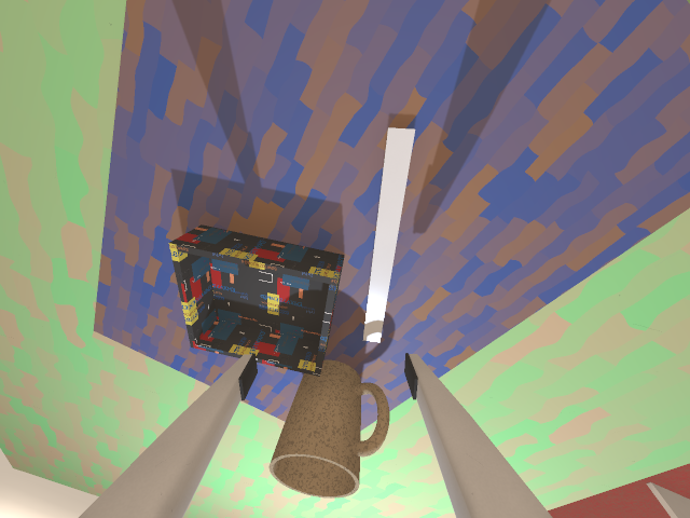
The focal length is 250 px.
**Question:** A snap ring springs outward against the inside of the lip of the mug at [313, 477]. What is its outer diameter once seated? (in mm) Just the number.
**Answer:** 66

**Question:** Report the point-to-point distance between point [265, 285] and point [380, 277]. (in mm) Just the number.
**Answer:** 99

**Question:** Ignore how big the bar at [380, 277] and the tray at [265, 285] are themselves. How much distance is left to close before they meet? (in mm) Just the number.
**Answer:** 22

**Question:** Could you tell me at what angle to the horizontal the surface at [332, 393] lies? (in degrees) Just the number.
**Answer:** 86

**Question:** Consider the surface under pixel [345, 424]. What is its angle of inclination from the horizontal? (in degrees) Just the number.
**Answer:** 87

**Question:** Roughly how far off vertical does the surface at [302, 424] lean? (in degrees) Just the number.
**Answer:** 3

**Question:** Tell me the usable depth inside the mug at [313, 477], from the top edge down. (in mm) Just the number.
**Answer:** 82

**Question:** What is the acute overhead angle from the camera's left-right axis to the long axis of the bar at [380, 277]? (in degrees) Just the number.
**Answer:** 87

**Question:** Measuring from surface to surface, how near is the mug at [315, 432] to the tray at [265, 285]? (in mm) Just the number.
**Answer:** 18

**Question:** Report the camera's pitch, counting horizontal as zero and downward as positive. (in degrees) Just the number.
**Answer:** 60

